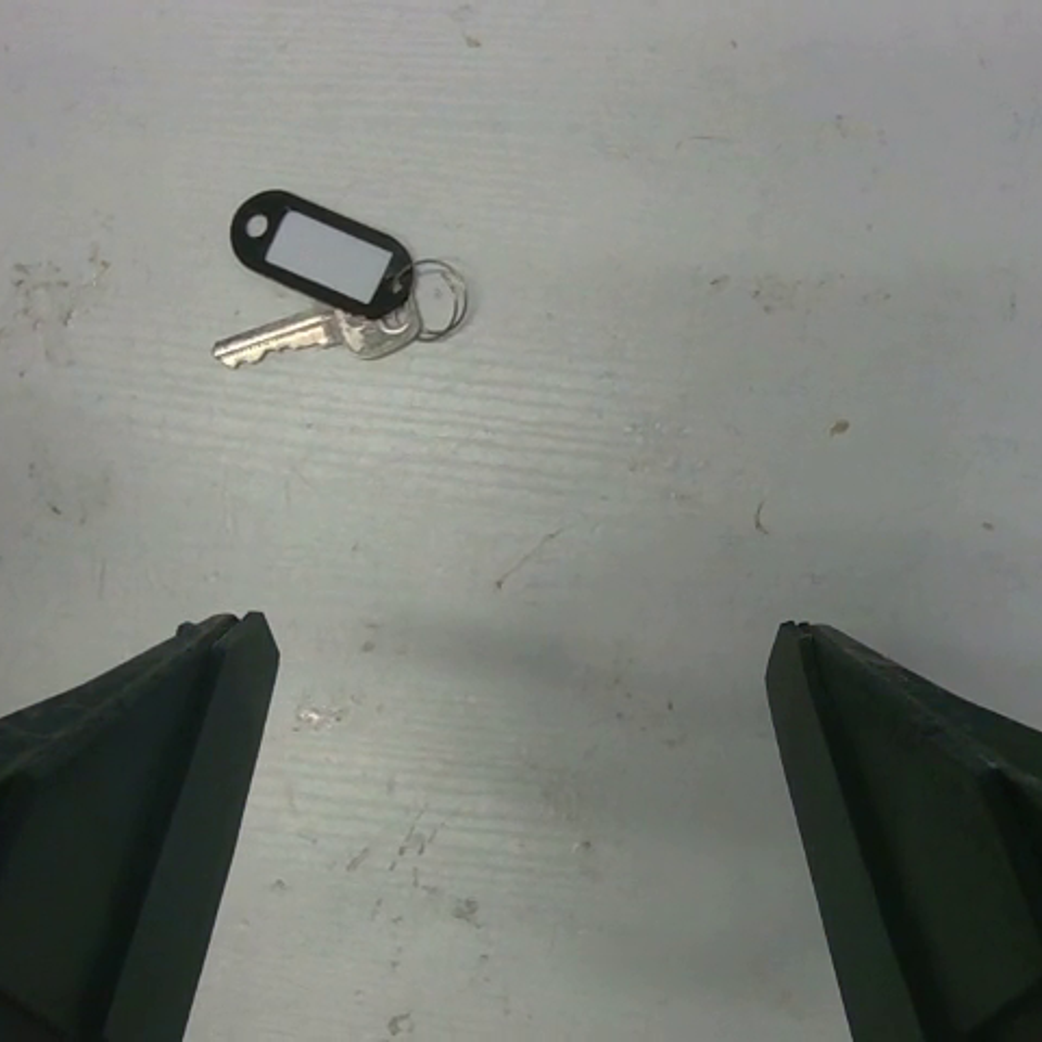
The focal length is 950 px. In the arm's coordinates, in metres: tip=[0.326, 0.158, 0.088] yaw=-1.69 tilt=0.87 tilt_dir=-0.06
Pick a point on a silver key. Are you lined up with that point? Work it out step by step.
Silver key: pixel (322, 326)
Where the gripper would land, going straight down: (547, 594)
Gap right in the image ≈ -0.056 m
Gap up in the image ≈ 0.066 m
Image right, in the arm's axes = (cos(yaw), sin(yaw)) = (cos(-1.69), sin(-1.69)) = (-0.119, -0.993)
Image up, in the arm's axes = (-sin(yaw), cos(yaw)) = (0.993, -0.119)
Move = gap right × image right + gap up × image up = -0.056 × (-0.119, -0.993) + 0.066 × (0.993, -0.119) = (0.072, 0.048) m
Goal = tip + move = (0.326, 0.158) + (0.072, 0.048) = (0.398, 0.206) m
Length of the move = √(0.072² + 0.048²) = 0.087 m
Lined up (within 0.02 m)? 0.087 ≥ 0.02, so no
